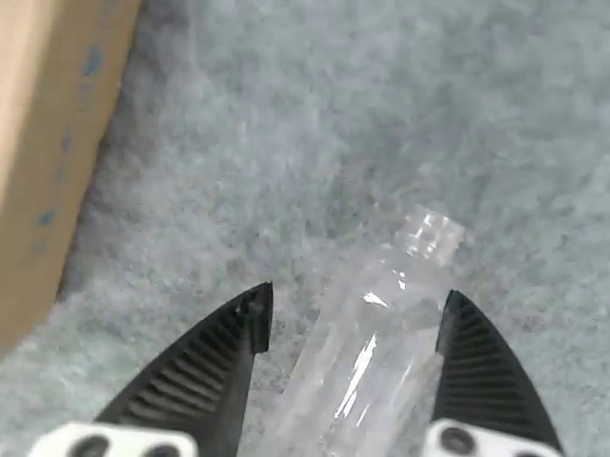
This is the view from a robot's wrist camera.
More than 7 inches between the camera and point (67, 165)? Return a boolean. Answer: False
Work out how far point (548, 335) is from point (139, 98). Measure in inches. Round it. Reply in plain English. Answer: In the real scene, point (548, 335) and point (139, 98) are separated by 7 inches, point to point.
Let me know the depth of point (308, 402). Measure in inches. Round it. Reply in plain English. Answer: In this image, the depth of point (308, 402) is roughly 7 inches.
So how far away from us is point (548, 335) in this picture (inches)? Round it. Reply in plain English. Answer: Point (548, 335) lies at roughly 7 inches from the camera.
